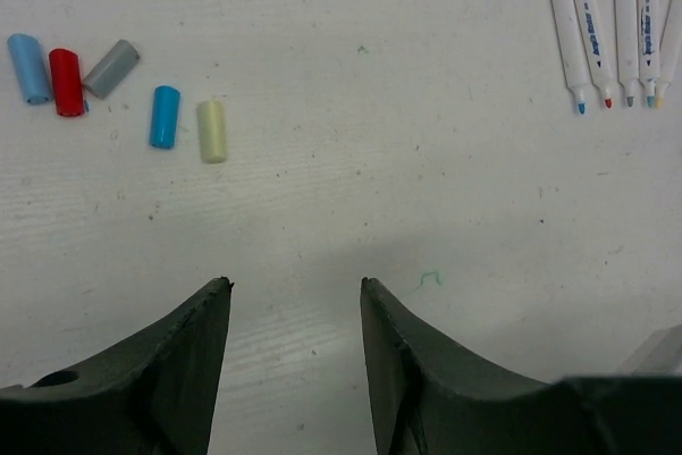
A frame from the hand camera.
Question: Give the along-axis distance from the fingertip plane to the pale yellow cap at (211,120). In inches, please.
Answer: 4.3 in.

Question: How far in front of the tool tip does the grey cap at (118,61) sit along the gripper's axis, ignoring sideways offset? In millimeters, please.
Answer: 121 mm.

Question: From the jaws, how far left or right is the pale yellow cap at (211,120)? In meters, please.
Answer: Left by 0.051 m.

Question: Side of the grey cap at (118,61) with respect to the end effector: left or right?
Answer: Left.

